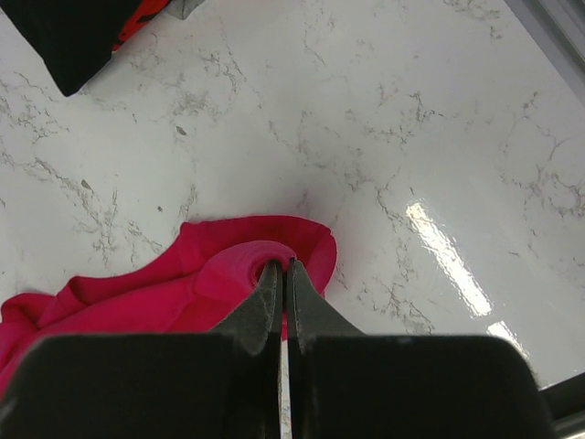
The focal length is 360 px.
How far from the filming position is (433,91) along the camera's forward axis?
28.3 cm

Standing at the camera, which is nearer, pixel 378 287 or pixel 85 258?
pixel 378 287

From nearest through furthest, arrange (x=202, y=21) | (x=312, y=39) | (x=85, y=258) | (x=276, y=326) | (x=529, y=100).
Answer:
(x=276, y=326)
(x=529, y=100)
(x=312, y=39)
(x=202, y=21)
(x=85, y=258)

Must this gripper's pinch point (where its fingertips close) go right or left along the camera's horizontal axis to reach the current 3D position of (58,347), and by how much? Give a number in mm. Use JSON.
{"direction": "left", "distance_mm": 20}

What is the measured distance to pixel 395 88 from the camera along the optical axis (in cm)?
29.0

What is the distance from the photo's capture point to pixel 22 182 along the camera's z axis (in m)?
0.40

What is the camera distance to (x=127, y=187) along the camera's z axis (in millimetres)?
365

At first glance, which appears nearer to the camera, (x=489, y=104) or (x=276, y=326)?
(x=276, y=326)

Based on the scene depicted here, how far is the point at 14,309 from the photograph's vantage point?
1.294ft

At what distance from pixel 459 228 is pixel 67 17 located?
37.6 cm

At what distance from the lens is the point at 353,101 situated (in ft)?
0.98

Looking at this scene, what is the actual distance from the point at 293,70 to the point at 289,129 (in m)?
0.05

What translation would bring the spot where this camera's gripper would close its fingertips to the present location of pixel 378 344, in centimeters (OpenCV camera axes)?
(1.0, -0.9, -11.5)

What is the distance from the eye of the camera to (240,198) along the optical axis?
13.14 inches

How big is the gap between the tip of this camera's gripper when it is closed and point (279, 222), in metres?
0.17

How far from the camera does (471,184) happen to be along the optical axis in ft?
0.92

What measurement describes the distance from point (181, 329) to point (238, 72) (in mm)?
242

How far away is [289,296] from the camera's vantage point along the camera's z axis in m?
0.11

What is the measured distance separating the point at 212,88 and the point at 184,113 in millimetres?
37

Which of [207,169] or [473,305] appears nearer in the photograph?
[473,305]

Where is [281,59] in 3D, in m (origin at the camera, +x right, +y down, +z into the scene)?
(-0.009, -0.141, 0.313)

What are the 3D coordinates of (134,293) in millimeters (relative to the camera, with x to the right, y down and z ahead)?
(-151, 70, 345)

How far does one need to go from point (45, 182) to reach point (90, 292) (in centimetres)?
13.4

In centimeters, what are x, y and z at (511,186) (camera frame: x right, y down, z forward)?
(17.1, -2.7, 27.4)

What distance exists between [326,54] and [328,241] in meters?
0.16

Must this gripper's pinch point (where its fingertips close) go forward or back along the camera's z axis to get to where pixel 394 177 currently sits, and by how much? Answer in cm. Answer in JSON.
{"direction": "forward", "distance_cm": 14.8}

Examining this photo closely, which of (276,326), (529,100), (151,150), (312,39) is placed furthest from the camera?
(151,150)
